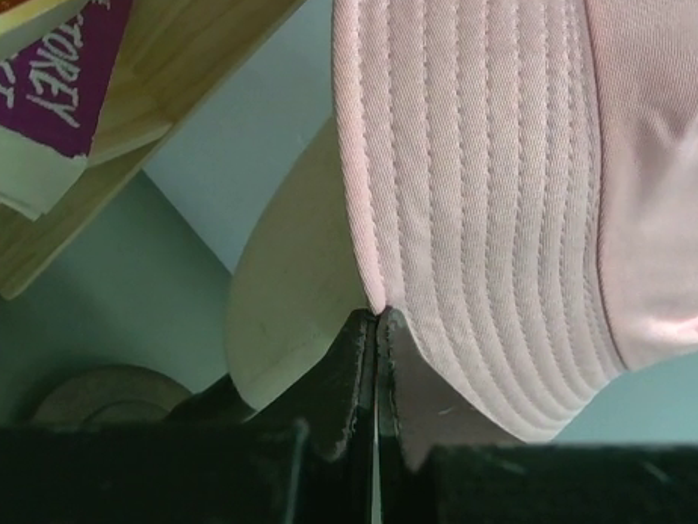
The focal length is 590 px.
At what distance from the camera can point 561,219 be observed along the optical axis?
155 mm

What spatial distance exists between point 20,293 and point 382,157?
0.388m

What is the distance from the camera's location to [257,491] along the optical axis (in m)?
0.033

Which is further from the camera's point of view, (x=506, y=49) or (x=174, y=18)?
(x=174, y=18)

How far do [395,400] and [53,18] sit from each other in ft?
0.642

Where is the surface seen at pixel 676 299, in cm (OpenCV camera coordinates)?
(9.9, 1.1, 17.5)

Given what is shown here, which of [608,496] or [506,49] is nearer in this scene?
[608,496]

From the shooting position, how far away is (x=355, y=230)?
0.142 meters

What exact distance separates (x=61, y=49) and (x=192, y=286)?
363 millimetres

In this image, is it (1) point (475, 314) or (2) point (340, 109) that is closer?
(2) point (340, 109)

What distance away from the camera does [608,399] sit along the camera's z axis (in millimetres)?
571

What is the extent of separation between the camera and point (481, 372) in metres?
0.167

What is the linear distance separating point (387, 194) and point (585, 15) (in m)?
0.072

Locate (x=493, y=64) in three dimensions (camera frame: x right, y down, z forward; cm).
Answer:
(3.6, -4.9, 14.3)

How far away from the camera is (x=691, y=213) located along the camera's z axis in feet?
0.536

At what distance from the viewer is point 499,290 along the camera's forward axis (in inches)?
6.28

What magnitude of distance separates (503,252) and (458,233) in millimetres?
15

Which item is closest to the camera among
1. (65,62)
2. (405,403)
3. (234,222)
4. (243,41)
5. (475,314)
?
(405,403)

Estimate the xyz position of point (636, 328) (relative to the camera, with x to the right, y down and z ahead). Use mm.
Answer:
(87, 20, 175)

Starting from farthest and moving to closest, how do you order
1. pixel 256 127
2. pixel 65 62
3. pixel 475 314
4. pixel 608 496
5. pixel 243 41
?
pixel 256 127 → pixel 243 41 → pixel 65 62 → pixel 475 314 → pixel 608 496

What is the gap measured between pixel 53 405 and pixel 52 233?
0.115 metres

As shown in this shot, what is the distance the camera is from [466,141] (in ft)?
0.471

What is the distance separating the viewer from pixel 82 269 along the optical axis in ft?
1.595
